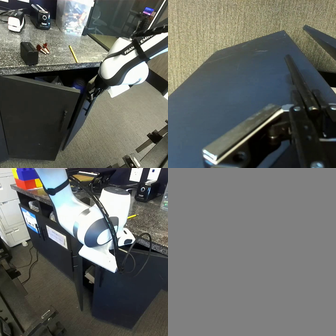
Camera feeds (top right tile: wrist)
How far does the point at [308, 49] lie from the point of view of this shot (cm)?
That's 83.0 cm.
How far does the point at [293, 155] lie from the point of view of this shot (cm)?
That's 8.2 cm.
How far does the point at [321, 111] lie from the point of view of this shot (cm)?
That's 12.8 cm.
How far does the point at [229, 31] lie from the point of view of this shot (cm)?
That's 83.9 cm.
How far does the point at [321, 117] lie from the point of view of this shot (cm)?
That's 12.9 cm.
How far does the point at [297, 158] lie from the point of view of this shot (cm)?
That's 8.0 cm.
